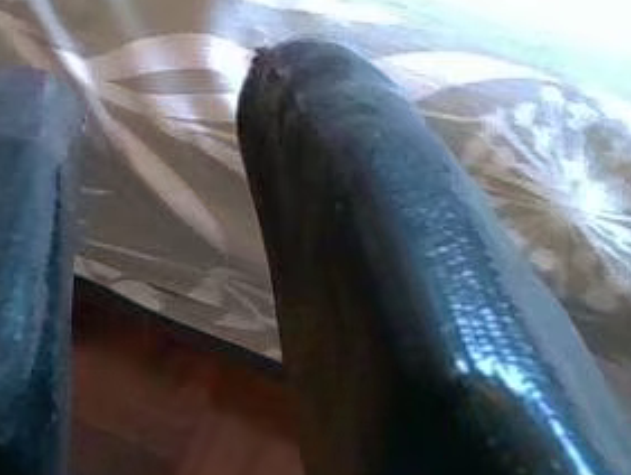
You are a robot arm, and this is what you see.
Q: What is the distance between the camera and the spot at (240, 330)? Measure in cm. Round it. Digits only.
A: 48
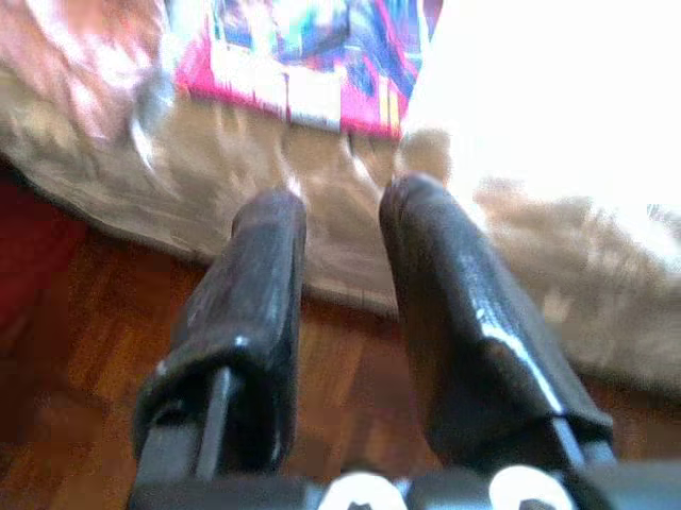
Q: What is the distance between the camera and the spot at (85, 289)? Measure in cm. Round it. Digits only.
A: 80
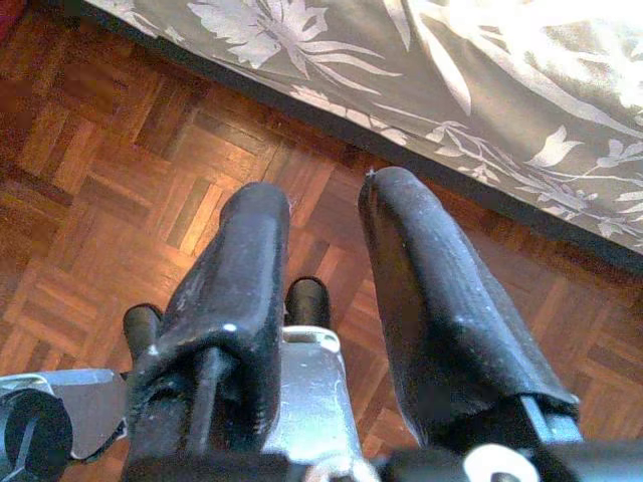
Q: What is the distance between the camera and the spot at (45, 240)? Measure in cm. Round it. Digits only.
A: 69
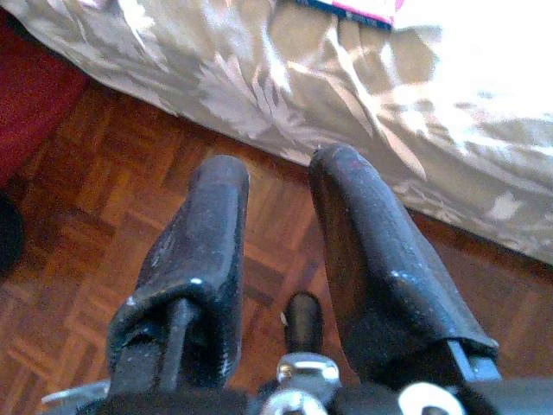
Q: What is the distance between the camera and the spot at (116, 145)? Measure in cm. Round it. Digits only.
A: 76
